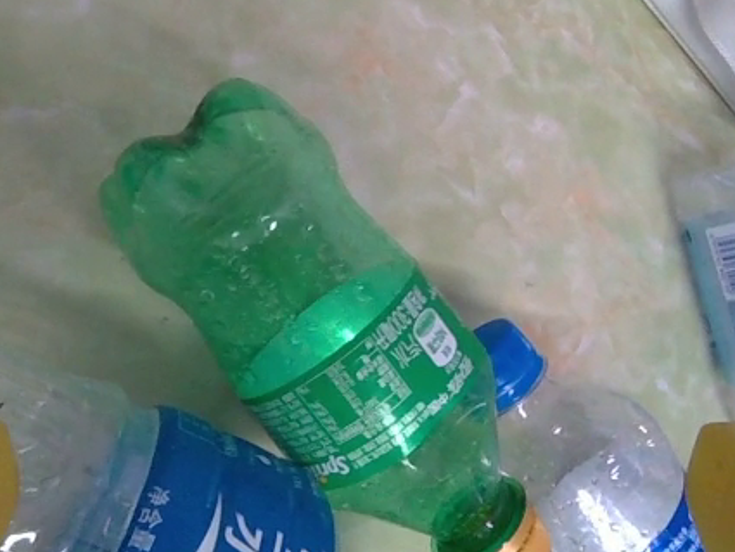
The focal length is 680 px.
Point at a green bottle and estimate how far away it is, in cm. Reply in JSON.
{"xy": [308, 324], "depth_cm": 16.3}
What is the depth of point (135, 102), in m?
0.213
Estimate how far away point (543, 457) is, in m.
0.207
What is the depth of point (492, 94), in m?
0.287
